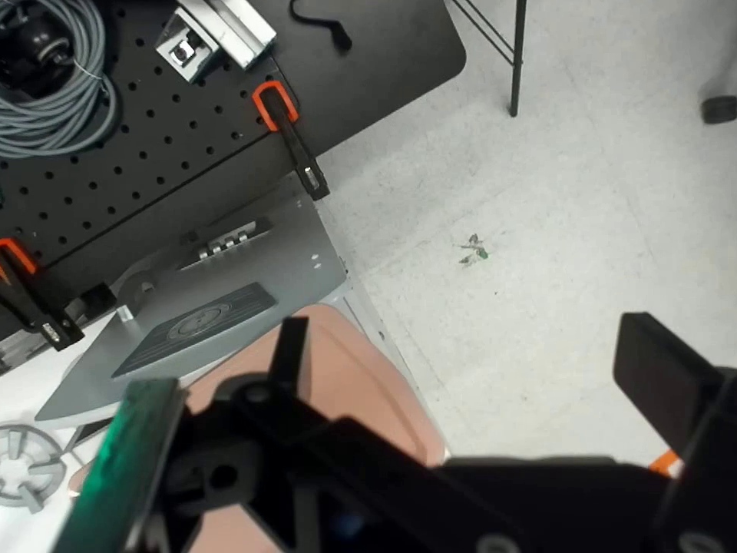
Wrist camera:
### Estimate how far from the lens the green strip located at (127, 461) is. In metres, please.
0.10m.

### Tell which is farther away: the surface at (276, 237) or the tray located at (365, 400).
The surface at (276, 237).

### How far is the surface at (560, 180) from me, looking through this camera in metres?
1.30m.

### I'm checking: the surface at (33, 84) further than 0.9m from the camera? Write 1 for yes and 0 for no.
0

